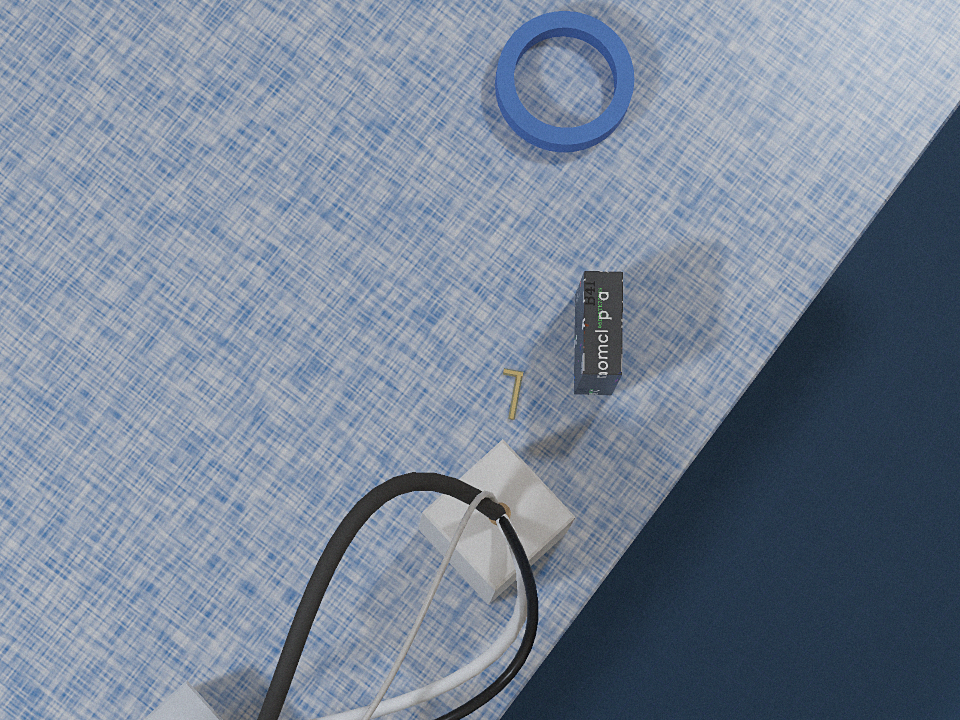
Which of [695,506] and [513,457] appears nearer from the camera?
[513,457]

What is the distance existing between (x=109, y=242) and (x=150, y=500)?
0.632 ft

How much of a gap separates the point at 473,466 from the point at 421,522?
6.6 centimetres

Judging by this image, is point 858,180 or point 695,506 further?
point 695,506

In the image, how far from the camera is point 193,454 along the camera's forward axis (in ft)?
7.817

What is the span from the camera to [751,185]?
8.001 feet

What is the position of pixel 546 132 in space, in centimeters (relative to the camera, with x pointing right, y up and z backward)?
(4.9, 16.6, -241.4)

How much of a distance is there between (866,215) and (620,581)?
67.1 centimetres

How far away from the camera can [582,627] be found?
118.25 inches

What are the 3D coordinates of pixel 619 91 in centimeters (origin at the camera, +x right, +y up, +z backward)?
(10.2, 19.7, -242.2)

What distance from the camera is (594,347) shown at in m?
2.324

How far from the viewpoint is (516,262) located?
242.0 cm

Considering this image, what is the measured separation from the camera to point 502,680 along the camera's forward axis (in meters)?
2.143

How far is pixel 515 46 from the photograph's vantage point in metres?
2.424

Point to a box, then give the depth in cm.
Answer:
(598,333), 232.6 cm

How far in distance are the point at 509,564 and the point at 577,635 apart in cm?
72.8

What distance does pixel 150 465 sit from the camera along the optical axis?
238.0cm

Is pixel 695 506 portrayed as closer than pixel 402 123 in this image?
No
